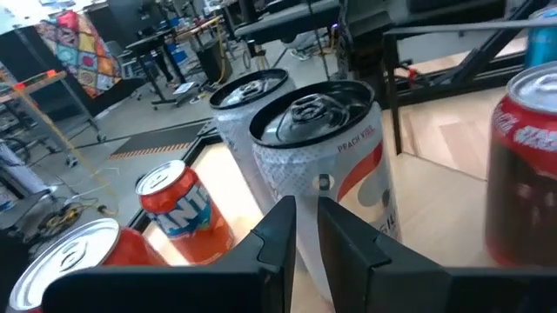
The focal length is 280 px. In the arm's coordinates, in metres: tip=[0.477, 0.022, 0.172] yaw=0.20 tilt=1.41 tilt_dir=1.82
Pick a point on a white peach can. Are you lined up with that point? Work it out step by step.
White peach can: pixel (326, 174)
Where the gripper would land, going straight down: (307, 208)
Offset right in the picture ≈ 0.011 m
Offset up in the picture ≈ 0.004 m
Picture right, in the arm's axes = (cos(yaw), sin(yaw)) = (cos(0.20), sin(0.20)) = (0.980, 0.199)
Picture up, in the arm's axes = (-sin(yaw), cos(yaw)) = (-0.199, 0.980)
Move = offset right * picture right + offset up * picture up = 0.011 * (0.980, 0.199) + 0.004 * (-0.199, 0.980) = (0.010, 0.006) m
Goal = tip + move = (0.477, 0.022) + (0.010, 0.006) = (0.487, 0.028) m
Length of the move = sqrt(0.010^2 + 0.006^2) = 0.012 m
Lined up (within 0.02 m)? 0.012 < 0.02, so yes
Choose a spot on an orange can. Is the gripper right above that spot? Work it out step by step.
Orange can: pixel (177, 209)
Where the gripper would land, going straight down: (307, 208)
Offset right in the picture ≈ -0.144 m
Offset up in the picture ≈ 0.136 m
Picture right, in the arm's axes = (cos(yaw), sin(yaw)) = (cos(0.20), sin(0.20)) = (0.980, 0.199)
Picture up, in the arm's axes = (-sin(yaw), cos(yaw)) = (-0.199, 0.980)
Move = offset right * picture right + offset up * picture up = -0.144 * (0.980, 0.199) + 0.136 * (-0.199, 0.980) = (-0.168, 0.105) m
Goal = tip + move = (0.477, 0.022) + (-0.168, 0.105) = (0.309, 0.127) m
Length of the move = sqrt((-0.168)^2 + 0.105^2) = 0.198 m
Lined up (within 0.02 m)? 0.198 >= 0.02, so no
